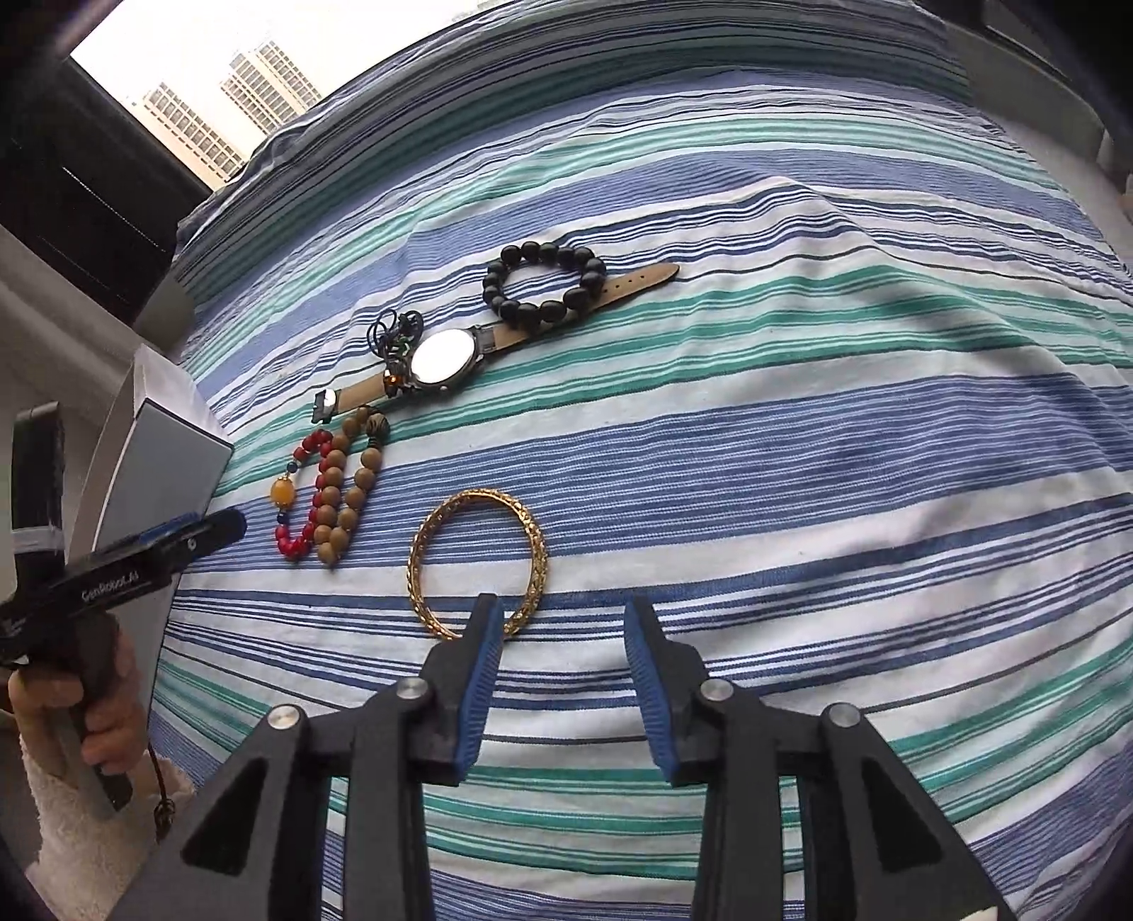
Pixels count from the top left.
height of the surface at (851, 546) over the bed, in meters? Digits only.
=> 0.000
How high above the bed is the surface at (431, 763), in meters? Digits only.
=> 0.090
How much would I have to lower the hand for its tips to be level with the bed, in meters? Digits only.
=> 0.028
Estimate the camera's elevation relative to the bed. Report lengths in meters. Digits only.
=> 0.155
